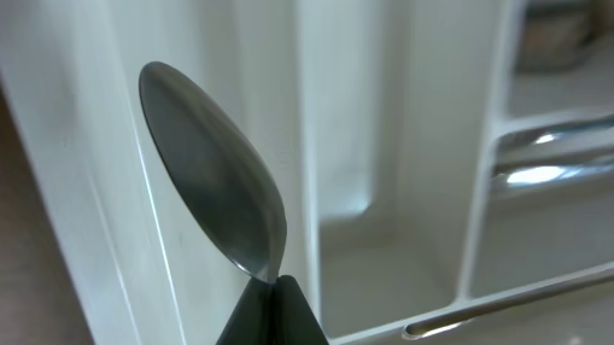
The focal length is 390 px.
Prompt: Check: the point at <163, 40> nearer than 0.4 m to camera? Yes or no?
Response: Yes.

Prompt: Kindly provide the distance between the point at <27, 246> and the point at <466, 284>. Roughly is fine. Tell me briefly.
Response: Somewhere around 0.22 m.

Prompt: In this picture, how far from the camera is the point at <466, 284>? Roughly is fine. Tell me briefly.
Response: Somewhere near 0.21 m.

